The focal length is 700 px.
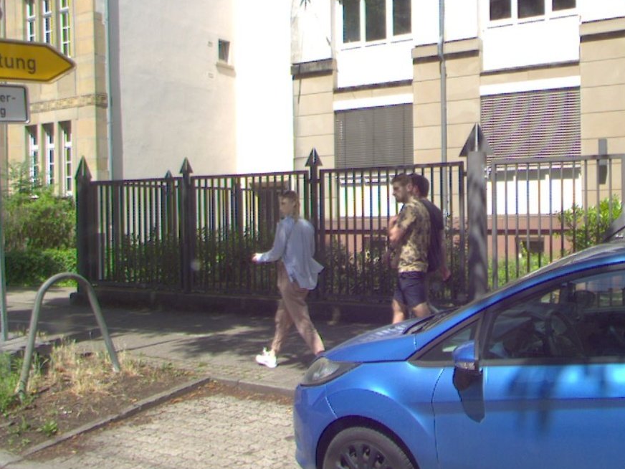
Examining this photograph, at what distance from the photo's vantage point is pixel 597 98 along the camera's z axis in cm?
1294

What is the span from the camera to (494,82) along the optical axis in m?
14.3

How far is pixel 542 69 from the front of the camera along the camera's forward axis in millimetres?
13616

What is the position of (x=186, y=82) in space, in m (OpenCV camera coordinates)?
(-4.16, -4.96, 24.63)

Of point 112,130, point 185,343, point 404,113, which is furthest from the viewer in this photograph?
point 112,130

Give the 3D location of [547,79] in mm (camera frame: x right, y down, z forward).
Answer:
(4700, -2976, 13572)

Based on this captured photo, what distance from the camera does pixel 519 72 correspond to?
45.5 feet

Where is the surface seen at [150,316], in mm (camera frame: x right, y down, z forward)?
(-2330, 1148, 10773)

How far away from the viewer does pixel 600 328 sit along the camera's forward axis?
13.7 ft

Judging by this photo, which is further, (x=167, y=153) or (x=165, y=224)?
(x=167, y=153)

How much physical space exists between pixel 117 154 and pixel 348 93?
905 cm

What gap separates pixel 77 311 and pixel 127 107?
12263mm

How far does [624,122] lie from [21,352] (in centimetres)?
1083

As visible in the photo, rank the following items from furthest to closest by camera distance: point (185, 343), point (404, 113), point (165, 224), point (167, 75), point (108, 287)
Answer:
point (167, 75)
point (404, 113)
point (165, 224)
point (108, 287)
point (185, 343)

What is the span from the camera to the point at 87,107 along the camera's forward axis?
22.2 m

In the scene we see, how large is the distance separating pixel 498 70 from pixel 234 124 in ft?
46.0

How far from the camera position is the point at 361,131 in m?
16.4

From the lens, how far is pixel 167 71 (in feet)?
78.6

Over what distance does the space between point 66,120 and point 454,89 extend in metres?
13.4

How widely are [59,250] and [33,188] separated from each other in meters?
4.32

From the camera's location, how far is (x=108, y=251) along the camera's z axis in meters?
12.5

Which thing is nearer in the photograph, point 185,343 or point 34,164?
point 185,343

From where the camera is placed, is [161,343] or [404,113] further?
[404,113]
